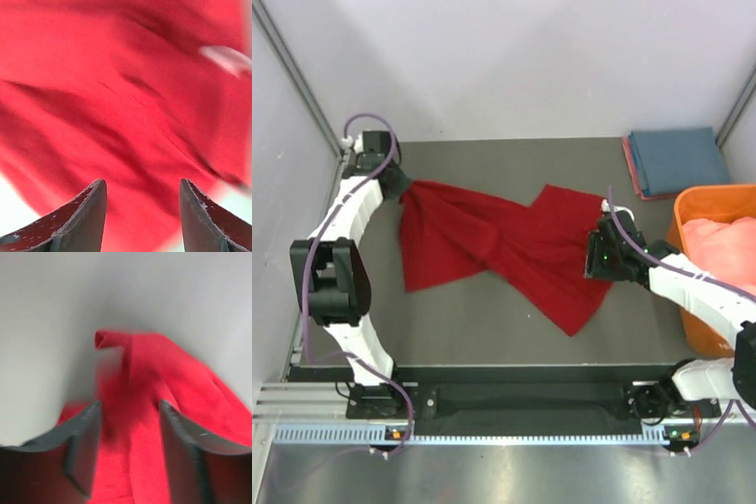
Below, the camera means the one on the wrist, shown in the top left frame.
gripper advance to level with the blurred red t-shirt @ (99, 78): 9.6 cm
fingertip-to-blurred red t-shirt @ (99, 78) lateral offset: Left: 3.3 cm
